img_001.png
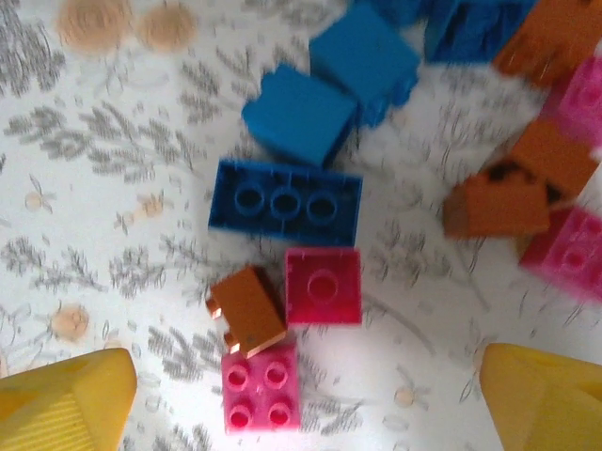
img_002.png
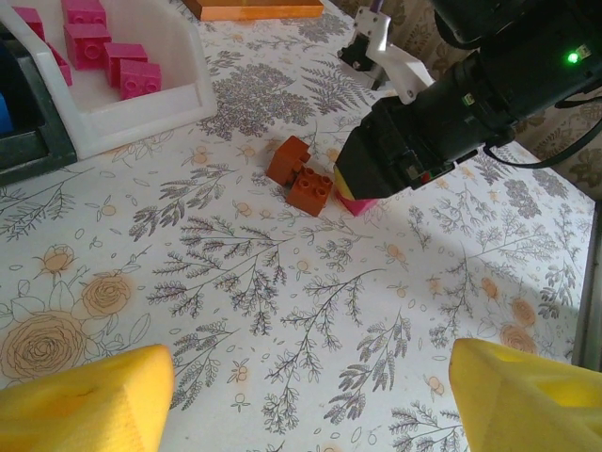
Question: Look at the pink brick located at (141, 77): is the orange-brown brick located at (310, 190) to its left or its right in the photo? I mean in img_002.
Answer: right

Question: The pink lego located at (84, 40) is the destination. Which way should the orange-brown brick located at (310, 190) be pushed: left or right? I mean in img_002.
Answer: left

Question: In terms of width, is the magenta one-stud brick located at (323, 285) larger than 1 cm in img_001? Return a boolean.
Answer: True

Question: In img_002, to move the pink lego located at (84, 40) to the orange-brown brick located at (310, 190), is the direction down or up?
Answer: down

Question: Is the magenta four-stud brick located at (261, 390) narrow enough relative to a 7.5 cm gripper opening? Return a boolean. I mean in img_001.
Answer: True

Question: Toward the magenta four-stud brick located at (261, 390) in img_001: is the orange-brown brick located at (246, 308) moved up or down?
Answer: down

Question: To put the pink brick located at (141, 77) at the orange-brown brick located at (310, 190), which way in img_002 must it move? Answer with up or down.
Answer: down

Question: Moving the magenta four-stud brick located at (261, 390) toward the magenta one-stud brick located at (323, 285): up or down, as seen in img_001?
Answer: up

